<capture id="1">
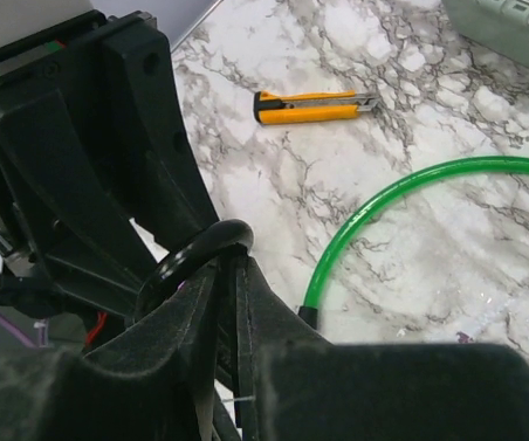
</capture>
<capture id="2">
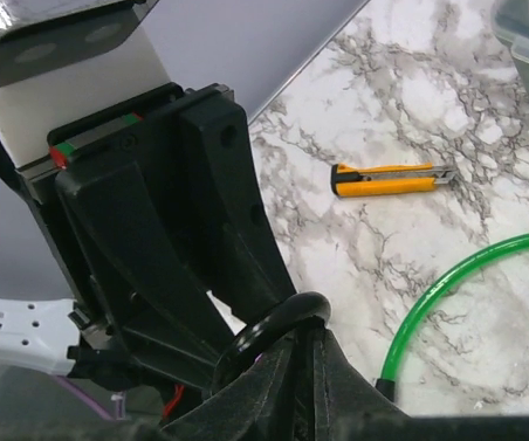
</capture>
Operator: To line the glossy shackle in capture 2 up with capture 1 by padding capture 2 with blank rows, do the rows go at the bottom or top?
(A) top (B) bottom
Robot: (B)
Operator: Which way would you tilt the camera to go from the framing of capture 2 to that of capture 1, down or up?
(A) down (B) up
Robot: (A)
